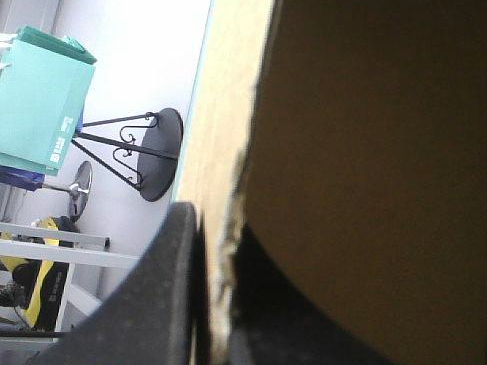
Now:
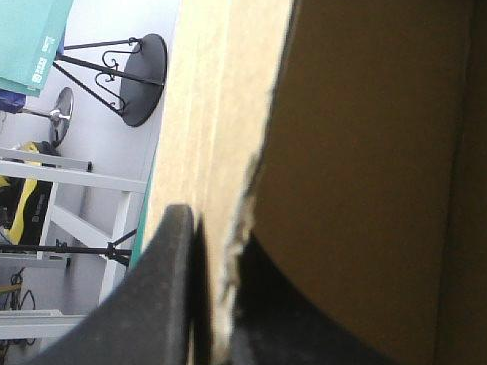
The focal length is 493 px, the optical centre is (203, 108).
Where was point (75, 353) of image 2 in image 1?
on the gripper
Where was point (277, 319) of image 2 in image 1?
on the gripper
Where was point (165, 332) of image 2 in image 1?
on the gripper
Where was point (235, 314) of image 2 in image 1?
on the gripper
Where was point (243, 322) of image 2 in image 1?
on the gripper
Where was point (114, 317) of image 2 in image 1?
on the gripper
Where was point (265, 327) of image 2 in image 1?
on the gripper
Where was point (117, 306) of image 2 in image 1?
on the gripper
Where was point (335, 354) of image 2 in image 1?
on the gripper
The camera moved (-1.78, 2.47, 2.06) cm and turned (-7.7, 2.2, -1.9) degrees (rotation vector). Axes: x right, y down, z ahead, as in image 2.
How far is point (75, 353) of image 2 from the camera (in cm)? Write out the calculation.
In image 1: it moves with the camera, so can't triangulate
Depth by eye: about 6.1 cm
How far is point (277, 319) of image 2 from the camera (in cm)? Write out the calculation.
In image 1: it moves with the camera, so can't triangulate
Depth by eye: about 7.1 cm
